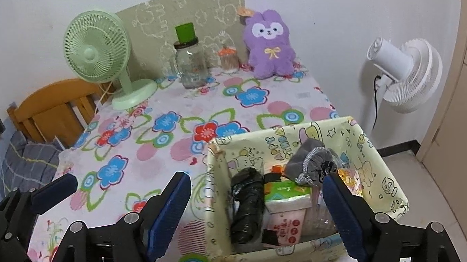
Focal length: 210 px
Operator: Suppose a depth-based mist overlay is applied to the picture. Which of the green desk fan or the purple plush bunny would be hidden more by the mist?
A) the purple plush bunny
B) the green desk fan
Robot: A
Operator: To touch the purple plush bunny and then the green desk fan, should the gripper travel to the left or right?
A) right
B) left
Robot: B
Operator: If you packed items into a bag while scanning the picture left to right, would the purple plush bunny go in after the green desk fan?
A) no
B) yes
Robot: B
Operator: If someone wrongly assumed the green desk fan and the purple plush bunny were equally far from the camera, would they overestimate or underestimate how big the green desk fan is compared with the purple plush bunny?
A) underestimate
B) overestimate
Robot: B
